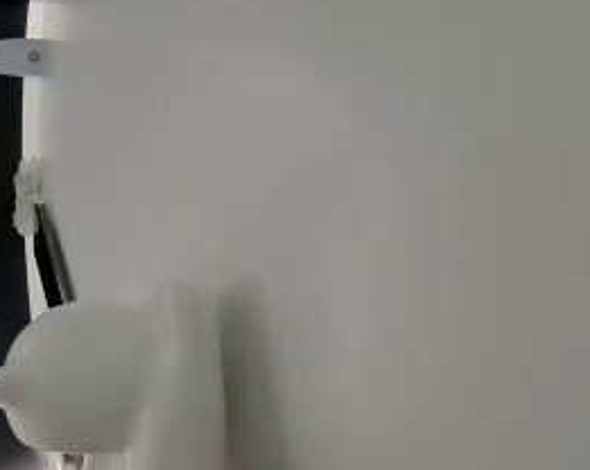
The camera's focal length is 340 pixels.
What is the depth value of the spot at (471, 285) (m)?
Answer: The depth is 0.057 m.
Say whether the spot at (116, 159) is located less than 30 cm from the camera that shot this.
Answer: yep
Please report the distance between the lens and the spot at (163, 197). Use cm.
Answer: Roughly 12.3 cm.
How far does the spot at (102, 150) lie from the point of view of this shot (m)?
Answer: Looks like 0.169 m.
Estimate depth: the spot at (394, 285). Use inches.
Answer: 2.6 in or so.
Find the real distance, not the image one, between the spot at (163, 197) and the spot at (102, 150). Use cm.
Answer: ~7.7 cm
